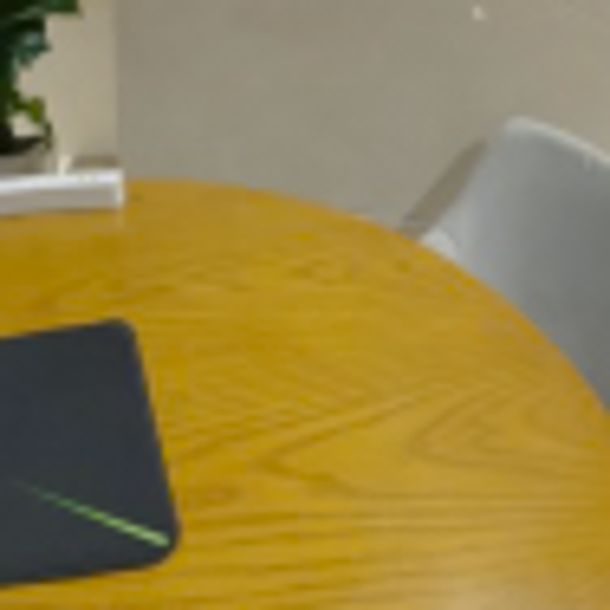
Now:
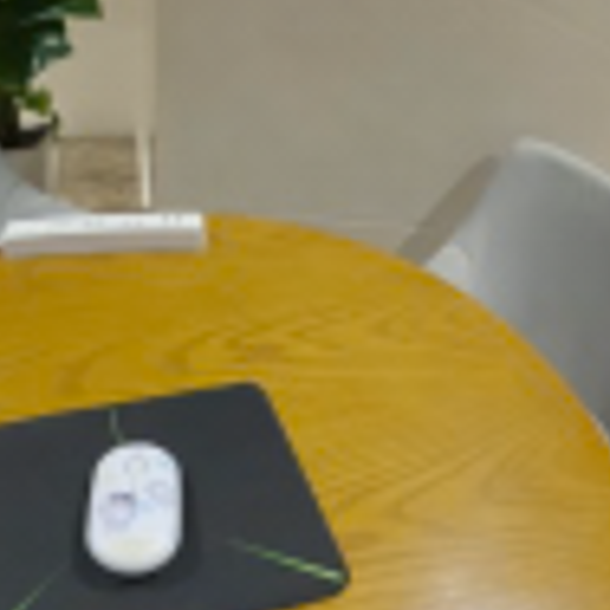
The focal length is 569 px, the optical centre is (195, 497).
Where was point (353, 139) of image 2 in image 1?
[328, 122]
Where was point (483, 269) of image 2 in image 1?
[471, 254]
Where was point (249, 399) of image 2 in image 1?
[110, 337]
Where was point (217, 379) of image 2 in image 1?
[80, 319]
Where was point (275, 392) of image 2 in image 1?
[145, 331]
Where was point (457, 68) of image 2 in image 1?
[438, 46]
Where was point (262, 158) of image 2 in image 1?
[231, 144]
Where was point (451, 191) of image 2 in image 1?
[439, 180]
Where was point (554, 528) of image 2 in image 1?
[519, 498]
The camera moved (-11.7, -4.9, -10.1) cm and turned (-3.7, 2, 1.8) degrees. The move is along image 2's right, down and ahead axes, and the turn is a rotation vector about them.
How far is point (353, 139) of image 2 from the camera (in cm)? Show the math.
Same point in image 1: (328, 122)
Lens distortion: too large to triangulate
Estimated depth ~ 92.8 cm
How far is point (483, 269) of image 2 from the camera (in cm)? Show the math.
Same point in image 1: (471, 254)
Lens distortion: too large to triangulate
Estimated depth ~ 95.0 cm
